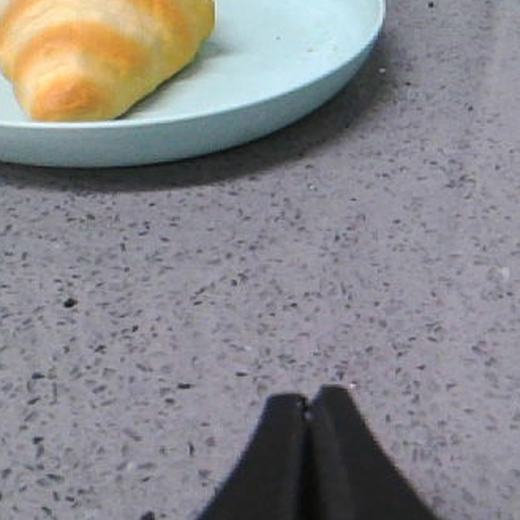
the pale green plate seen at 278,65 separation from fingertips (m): 0.212
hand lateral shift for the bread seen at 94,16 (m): 0.071 to the left
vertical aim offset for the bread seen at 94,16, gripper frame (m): 0.049 up
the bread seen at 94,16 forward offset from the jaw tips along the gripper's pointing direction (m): 0.167
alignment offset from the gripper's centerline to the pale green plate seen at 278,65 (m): 0.012 to the left, then 0.028 up
